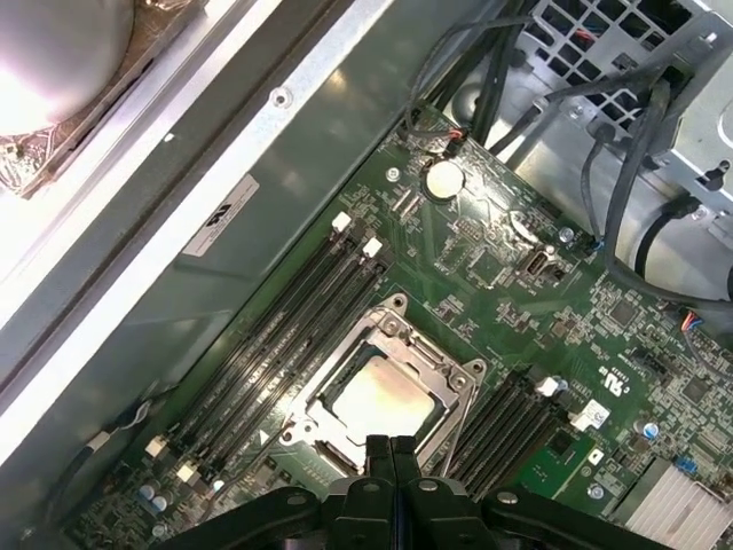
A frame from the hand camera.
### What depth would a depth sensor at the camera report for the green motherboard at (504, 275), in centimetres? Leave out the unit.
24.8

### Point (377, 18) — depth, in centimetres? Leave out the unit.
10.0

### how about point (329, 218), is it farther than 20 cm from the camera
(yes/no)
Yes.

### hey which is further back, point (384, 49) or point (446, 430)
point (446, 430)

